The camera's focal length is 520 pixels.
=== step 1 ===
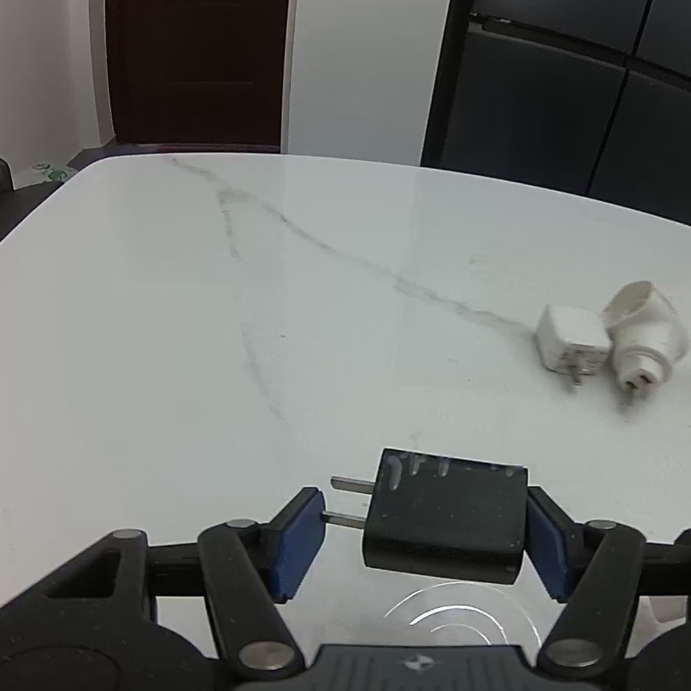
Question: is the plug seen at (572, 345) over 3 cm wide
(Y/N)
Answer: Y.

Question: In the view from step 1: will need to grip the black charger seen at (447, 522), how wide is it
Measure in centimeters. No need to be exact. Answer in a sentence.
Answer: I'd say 4 cm.

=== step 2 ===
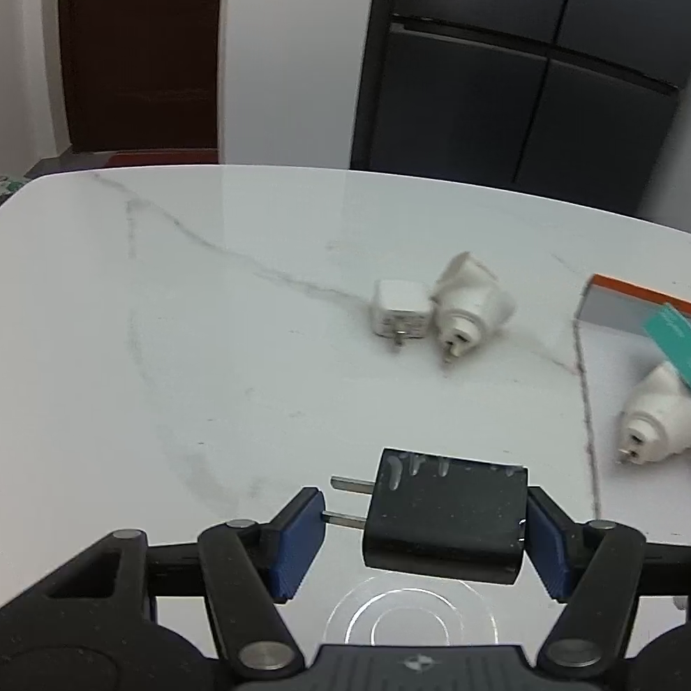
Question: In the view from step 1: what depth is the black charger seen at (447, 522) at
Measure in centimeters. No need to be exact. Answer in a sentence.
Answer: I'd say 13 cm.

